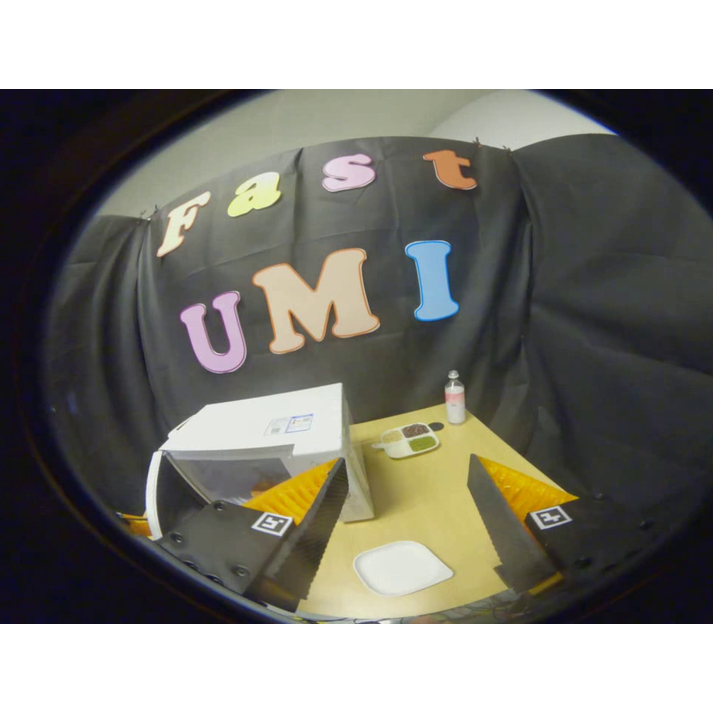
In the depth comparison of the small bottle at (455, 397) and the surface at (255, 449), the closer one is the surface at (255, 449).
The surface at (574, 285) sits 48.3 cm from the camera.
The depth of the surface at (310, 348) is 75.9 cm.
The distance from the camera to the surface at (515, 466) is 40.1 cm.
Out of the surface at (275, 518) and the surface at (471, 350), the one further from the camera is the surface at (471, 350).
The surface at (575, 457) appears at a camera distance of 52.8 cm.
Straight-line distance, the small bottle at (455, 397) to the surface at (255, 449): 55.4 cm.
